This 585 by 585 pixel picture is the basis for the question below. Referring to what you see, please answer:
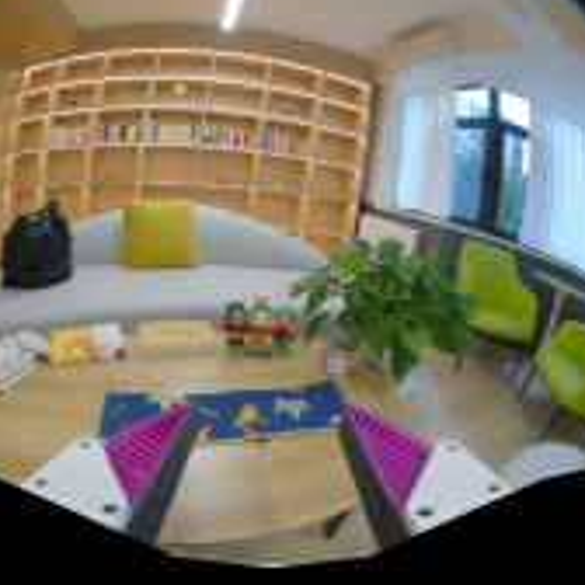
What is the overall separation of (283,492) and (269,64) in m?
3.209

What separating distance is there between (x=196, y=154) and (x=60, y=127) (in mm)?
1581

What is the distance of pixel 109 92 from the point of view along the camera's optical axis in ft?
6.916

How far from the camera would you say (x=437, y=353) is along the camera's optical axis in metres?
1.991

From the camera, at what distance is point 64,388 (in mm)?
481

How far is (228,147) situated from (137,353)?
2556 millimetres

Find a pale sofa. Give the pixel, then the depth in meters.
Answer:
(154, 287), 1.228 meters

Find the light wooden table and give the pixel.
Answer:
(92, 398)

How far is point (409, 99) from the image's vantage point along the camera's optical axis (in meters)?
2.819

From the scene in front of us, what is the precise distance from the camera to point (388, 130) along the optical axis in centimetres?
291.1

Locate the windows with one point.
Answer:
(482, 154)

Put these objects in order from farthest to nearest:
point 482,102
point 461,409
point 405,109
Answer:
point 405,109
point 482,102
point 461,409

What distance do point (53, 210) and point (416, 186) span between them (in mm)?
3255

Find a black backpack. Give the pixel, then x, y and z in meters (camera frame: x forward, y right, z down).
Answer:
(36, 248), at (0.895, -1.031, -0.178)

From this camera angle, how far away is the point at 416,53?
194.1 cm

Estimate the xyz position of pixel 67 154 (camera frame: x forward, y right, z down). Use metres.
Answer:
(2.217, -2.259, -1.416)

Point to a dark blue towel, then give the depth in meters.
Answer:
(228, 416), 0.541 meters

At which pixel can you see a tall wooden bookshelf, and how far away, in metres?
(189,127), 2.573 metres

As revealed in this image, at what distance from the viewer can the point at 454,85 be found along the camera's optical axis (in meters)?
2.171

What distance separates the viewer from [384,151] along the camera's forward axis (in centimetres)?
299.8

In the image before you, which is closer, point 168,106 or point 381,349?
point 381,349

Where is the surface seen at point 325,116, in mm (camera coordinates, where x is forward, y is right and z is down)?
(2979, 398, -1952)
